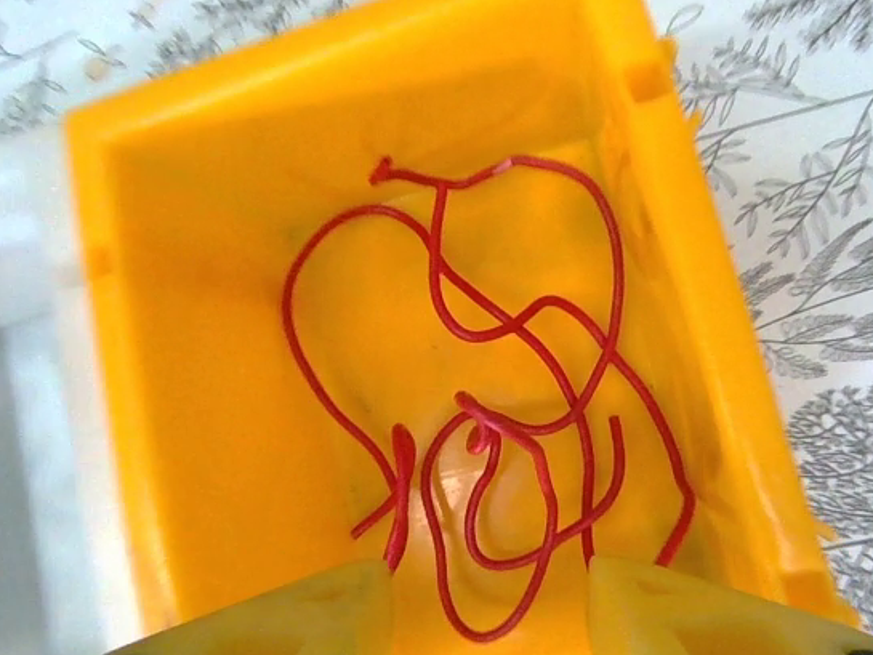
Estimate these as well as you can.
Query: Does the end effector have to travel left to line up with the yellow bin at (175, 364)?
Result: yes
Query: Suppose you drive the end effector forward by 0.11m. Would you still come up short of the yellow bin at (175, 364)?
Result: no
